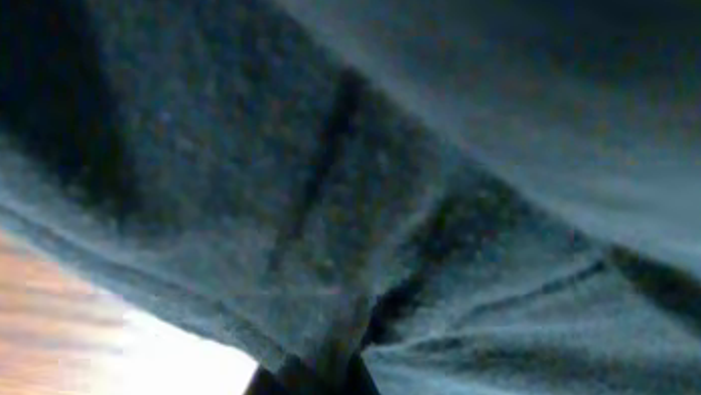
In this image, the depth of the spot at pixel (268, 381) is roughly 81 mm.
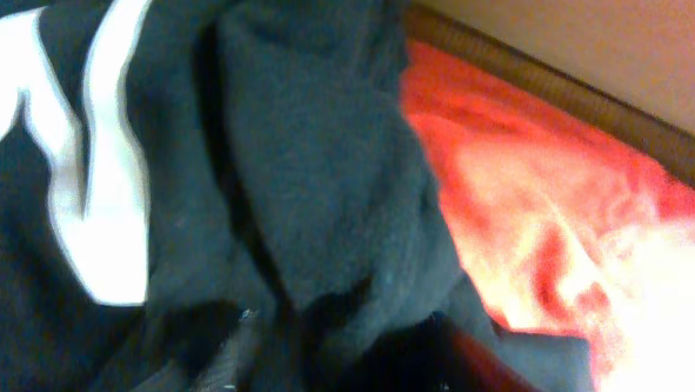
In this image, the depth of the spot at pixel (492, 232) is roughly 148 mm.
